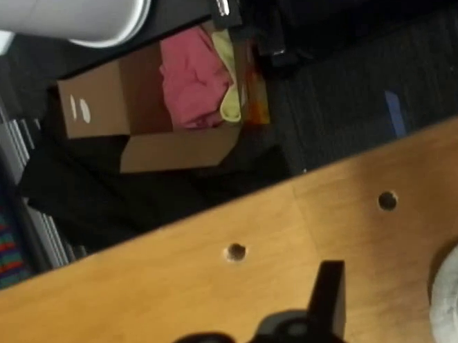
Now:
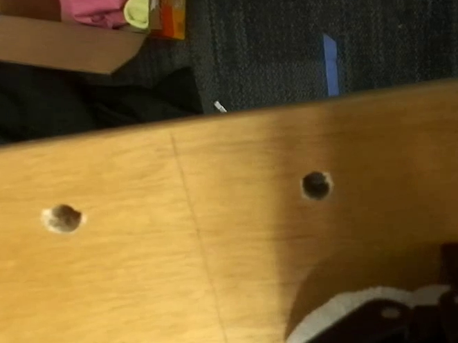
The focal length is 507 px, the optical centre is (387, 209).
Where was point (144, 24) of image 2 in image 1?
[237, 118]
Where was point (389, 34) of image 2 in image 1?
[443, 78]
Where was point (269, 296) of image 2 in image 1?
[369, 283]
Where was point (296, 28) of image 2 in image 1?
[360, 92]
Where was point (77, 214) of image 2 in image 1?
[243, 248]
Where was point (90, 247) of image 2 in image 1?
[253, 268]
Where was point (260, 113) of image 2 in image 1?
[343, 161]
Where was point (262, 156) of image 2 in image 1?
[349, 188]
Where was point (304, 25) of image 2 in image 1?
[366, 87]
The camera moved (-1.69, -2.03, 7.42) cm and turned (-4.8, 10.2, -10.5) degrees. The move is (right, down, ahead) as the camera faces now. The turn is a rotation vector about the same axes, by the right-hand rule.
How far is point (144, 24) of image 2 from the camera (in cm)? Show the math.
Same point in image 1: (237, 118)
Lens distortion: small
Corrected for the turn = (237, 118) rotated by (4.8, -10.2, 10.5) degrees = (154, 28)
Disparity in x = 154 − 144 = 10 px
Pixels from centre = 154 − 387 = -233 px
Depth = (focal length × move right − pixels from centre × move ahead) / disparity = (507 × (-1.69) − (-233) × 7.42) / 10 = (-856.83 − (-1728.86)) / 10 = 872.03 / 10 = 87.2 cm
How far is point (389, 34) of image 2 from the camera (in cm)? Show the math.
Same point in image 1: (443, 78)
Lens distortion: small
Corrected for the turn = (443, 78) rotated by (4.8, -10.2, 10.5) degrees = (380, 37)
Disparity in x = 380 − 389 = -9 px, too small to triangulate
Estimated depth ≈ 100.9 cm
